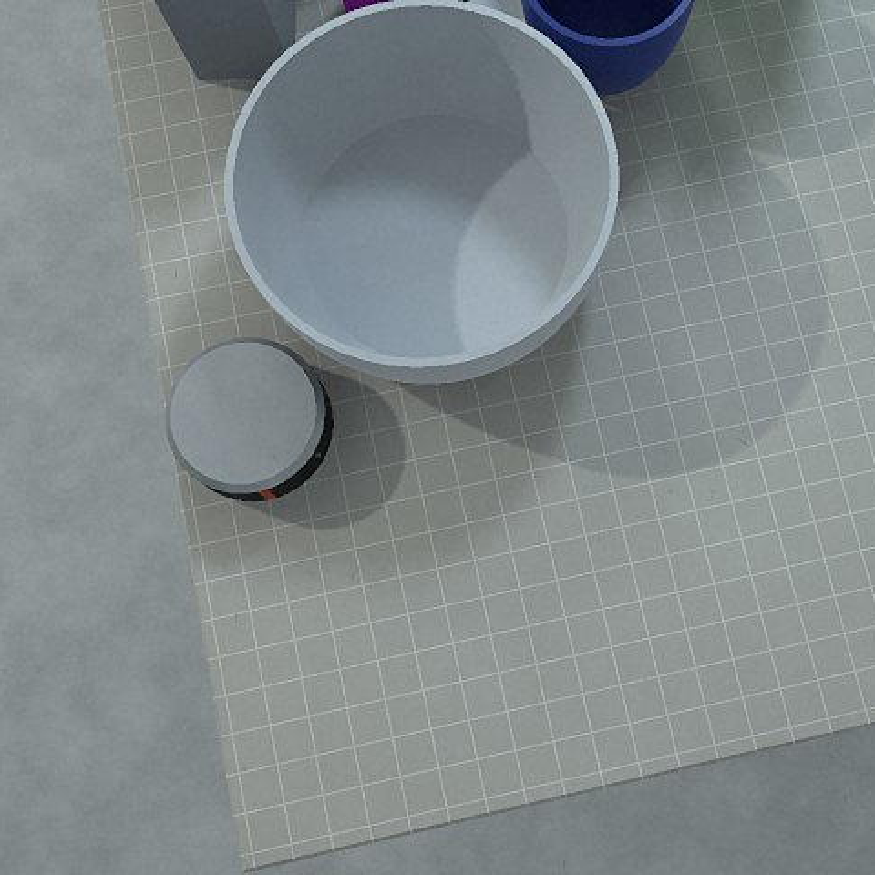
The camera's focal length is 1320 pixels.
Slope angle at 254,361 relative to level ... 0°
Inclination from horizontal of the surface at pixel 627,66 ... 86°
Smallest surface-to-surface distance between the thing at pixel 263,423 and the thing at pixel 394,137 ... 1 centimetre
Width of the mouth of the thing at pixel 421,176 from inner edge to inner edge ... 19 centimetres
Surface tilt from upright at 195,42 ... 0°
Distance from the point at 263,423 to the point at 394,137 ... 19 centimetres
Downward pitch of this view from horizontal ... 77°
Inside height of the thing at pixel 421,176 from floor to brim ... 8 centimetres
